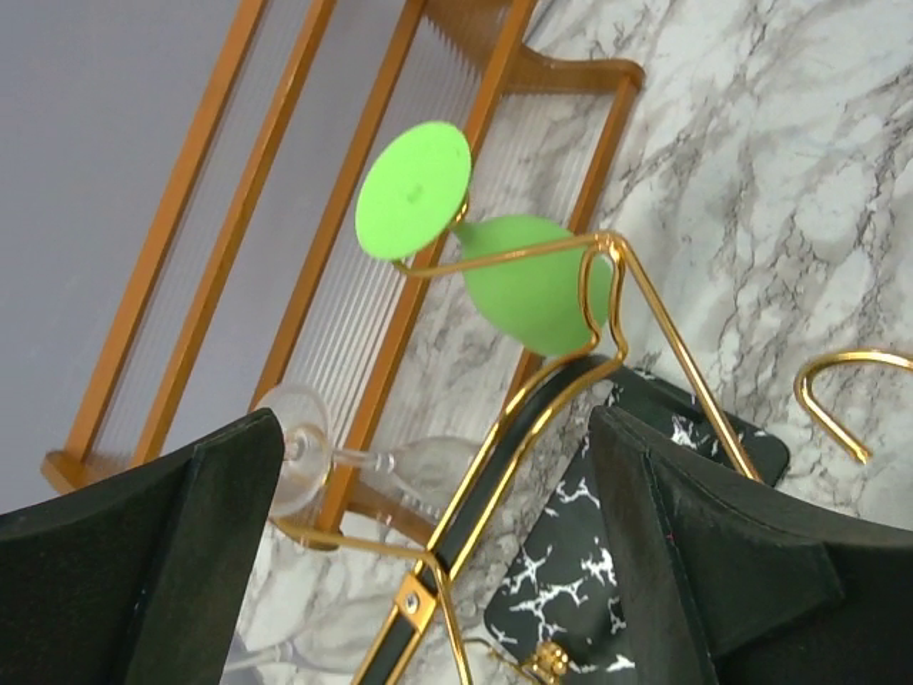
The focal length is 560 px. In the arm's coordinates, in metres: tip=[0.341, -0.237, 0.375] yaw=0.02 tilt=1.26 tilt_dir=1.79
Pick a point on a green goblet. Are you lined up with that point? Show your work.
Green goblet: at (414, 193)
Where the gripper would land if lowered straight down: (694, 497)
Offset right in the image ≈ -0.061 m
Offset up in the image ≈ 0.134 m
Image right, in the arm's axes = (cos(yaw), sin(yaw)) = (cos(0.02), sin(0.02)) = (1.000, 0.020)
Image up, in the arm's axes = (-sin(yaw), cos(yaw)) = (-0.020, 1.000)
Move = offset right × image right + offset up × image up = -0.061 × (1.000, 0.020) + 0.134 × (-0.020, 1.000) = (-0.064, 0.133) m
Target = tip + move = (0.341, -0.237) + (-0.064, 0.133) = (0.277, -0.104) m
Length of the move = √((-0.064)² + 0.133²) = 0.148 m
Lined up (within 0.02 m)? 0.148 ≥ 0.02, so no
